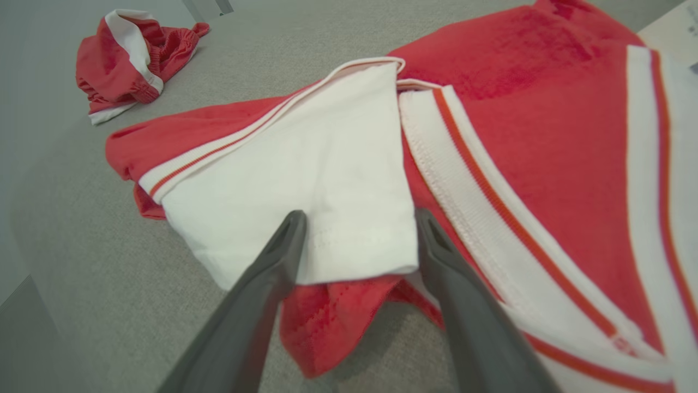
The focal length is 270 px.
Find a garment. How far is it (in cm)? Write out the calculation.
Location: (137, 52)
Edges: (97, 28), (163, 85)
Apparent size = √((163 − 97)² + (85 − 28)²) = 87 px
True size ≈ 9.5 cm
Distance = focal length × true size / apparent size = 270 × 9.5 / 87 = 29.5 cm
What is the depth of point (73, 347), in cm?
17.9
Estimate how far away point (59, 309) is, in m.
0.201
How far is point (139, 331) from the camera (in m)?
0.153
